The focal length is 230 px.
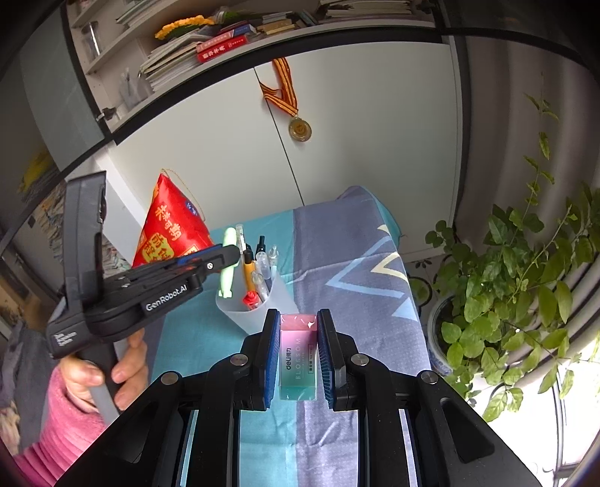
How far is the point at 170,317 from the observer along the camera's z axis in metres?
0.36

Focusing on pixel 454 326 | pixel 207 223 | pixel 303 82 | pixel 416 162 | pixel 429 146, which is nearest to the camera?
pixel 454 326

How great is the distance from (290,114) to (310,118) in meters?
0.06

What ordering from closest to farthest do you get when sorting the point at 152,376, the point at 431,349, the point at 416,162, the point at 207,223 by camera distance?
the point at 152,376
the point at 431,349
the point at 416,162
the point at 207,223

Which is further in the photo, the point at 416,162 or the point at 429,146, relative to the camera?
the point at 416,162

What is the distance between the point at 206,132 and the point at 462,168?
0.79 metres

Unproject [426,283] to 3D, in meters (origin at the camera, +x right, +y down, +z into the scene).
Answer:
(0.506, 0.110, 0.808)

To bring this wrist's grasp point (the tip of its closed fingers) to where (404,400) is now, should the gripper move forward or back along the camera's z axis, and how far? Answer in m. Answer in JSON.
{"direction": "back", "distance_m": 0.066}

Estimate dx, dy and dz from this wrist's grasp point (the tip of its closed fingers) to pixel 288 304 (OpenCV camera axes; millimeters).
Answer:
(-12, 19, 133)

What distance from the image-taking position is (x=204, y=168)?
23.50 inches

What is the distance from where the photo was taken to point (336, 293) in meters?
0.31

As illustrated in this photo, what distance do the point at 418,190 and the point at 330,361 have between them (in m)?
0.73

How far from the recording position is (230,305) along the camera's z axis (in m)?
0.25

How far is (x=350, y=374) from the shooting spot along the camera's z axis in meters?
0.08

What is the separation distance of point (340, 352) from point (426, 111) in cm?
66.0

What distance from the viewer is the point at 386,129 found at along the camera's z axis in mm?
516

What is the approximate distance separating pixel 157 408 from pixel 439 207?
871 mm

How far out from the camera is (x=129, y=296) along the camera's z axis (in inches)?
4.17

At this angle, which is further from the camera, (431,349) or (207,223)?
(207,223)

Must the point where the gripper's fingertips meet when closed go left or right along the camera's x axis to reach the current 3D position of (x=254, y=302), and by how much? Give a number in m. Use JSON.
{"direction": "left", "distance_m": 0.038}

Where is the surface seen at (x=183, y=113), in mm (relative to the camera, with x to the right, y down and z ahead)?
(-300, -376, 470)

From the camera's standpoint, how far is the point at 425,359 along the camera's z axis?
0.21 meters

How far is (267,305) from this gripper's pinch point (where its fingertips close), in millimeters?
96

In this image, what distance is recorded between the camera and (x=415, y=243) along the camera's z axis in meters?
0.82

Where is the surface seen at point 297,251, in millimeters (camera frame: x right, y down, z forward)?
(-1, -8, 384)

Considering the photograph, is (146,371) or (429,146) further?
(429,146)

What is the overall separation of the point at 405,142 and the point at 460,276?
38.7 cm
